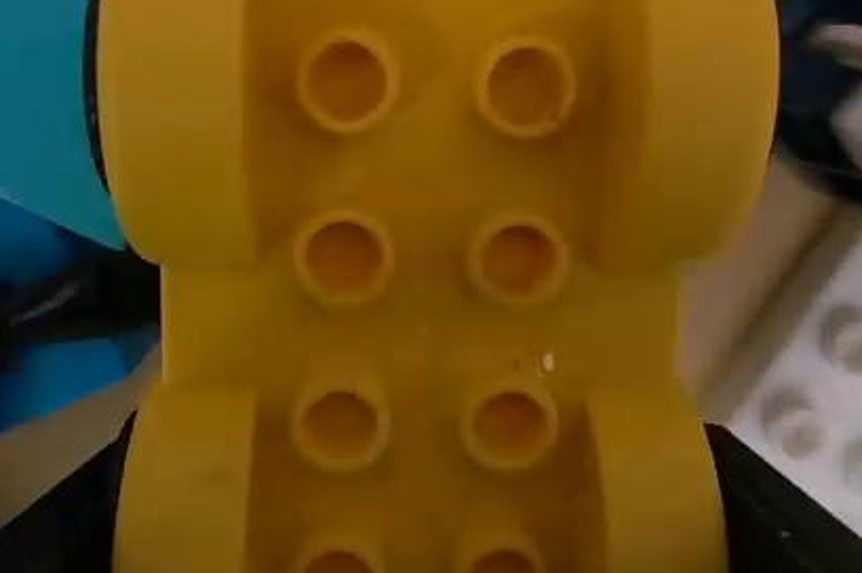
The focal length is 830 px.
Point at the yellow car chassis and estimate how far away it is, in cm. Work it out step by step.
Location: (431, 178)
Edge pixels: (133, 246), (715, 246)
Size in pixels = 715 − 133 = 582 px
True size ≈ 5.0 cm
Depth = focal length × true size ÷ size in pixels = 830 × 5.0 ÷ 582 = 7.1 cm
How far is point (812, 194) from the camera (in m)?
0.131
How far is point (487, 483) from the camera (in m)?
0.077
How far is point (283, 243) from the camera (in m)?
0.074
